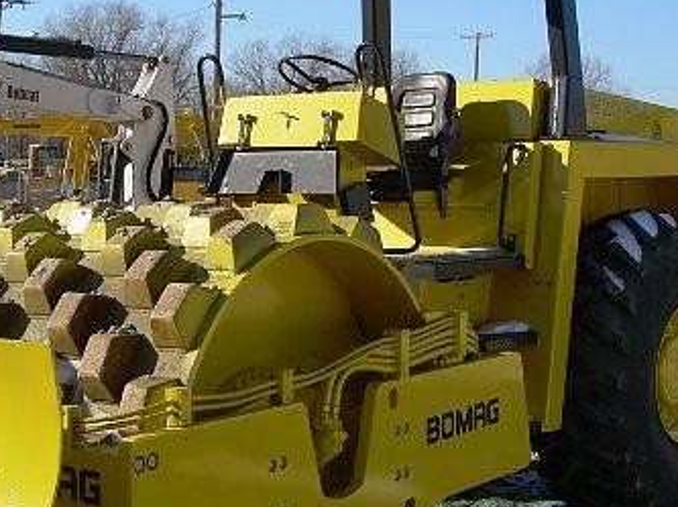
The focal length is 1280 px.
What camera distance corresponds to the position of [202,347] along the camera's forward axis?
134 inches

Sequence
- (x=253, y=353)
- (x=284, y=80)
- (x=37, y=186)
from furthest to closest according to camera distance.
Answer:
1. (x=37, y=186)
2. (x=284, y=80)
3. (x=253, y=353)

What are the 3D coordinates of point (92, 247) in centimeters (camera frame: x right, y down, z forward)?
(-75, -2, 390)

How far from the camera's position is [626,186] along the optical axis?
6.07m

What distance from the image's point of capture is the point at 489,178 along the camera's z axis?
555 centimetres

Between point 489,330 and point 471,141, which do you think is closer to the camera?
point 489,330

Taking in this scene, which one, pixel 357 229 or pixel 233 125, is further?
pixel 233 125

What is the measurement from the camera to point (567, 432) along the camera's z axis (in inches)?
210

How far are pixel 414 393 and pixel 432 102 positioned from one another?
1.76 meters

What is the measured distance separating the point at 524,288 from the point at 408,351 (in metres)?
1.23

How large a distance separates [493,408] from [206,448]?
4.79 feet

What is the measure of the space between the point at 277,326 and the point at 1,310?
0.82 metres

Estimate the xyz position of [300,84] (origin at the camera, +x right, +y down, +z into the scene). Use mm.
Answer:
(-169, -741, 5601)

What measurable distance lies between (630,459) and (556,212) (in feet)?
3.45

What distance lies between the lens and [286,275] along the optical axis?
12.9ft

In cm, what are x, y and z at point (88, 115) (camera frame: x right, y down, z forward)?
(-199, -110, 1020)

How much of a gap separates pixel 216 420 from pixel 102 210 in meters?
1.29

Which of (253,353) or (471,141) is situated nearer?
(253,353)

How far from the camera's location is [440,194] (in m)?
5.40

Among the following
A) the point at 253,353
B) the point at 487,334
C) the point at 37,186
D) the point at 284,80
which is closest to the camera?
the point at 253,353

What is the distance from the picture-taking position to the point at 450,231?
5.57 meters

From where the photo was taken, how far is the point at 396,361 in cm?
414

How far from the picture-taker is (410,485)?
4.11 metres
